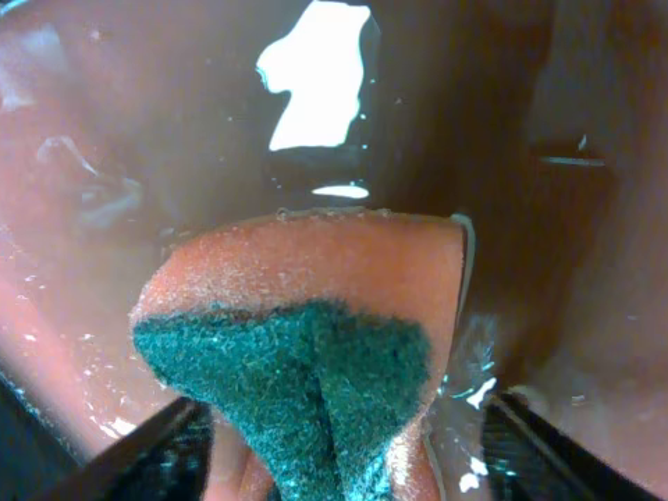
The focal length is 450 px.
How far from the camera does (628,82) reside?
0.067 metres

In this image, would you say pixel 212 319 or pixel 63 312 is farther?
pixel 63 312

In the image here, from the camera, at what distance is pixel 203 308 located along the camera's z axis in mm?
74

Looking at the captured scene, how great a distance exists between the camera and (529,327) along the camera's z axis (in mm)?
89

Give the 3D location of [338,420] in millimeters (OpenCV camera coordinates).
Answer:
(1, 28, 73)

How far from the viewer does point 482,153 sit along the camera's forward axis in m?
0.076

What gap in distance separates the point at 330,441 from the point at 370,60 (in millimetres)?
63

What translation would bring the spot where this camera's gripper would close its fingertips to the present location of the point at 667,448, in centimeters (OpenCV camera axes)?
(7.0, 0.9, 0.1)

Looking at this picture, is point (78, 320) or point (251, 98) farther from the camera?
point (78, 320)

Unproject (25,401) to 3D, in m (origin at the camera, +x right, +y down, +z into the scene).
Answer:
(-0.087, 0.043, 0.128)

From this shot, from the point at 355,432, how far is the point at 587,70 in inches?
2.66

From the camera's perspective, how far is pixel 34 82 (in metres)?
0.085

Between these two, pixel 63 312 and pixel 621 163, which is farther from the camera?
pixel 63 312

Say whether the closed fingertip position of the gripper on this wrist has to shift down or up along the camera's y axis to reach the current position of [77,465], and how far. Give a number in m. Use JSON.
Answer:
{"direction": "down", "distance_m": 0.030}

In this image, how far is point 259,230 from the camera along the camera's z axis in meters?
0.082

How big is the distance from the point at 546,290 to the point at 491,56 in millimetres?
44

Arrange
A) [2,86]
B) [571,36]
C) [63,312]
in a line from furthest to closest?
[63,312], [2,86], [571,36]

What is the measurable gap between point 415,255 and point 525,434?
3.5cm

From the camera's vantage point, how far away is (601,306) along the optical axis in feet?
0.275

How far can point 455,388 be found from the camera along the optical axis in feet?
0.318

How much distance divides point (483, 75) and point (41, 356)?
4.88 inches

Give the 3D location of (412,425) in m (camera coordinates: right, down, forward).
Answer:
(0.013, 0.029, 0.076)

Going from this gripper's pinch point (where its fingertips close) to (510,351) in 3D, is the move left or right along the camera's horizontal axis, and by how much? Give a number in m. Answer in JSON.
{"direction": "right", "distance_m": 0.034}

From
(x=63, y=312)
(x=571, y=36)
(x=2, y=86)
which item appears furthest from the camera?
(x=63, y=312)

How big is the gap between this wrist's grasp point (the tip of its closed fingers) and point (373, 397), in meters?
0.027

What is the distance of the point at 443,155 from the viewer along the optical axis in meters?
0.077

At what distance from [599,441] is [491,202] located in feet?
0.206
